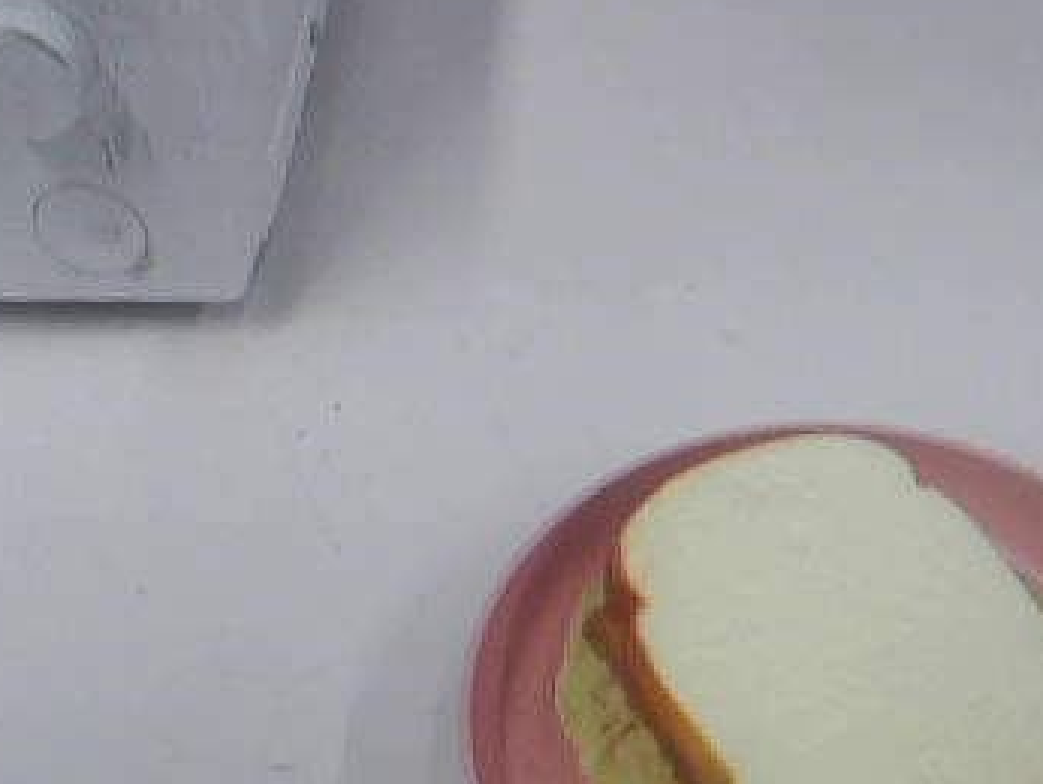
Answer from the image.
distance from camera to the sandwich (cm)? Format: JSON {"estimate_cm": 36.5}
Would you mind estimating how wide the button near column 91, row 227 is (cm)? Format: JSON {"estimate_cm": 3.6}
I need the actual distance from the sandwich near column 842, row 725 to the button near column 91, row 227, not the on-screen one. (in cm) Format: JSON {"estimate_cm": 30.3}
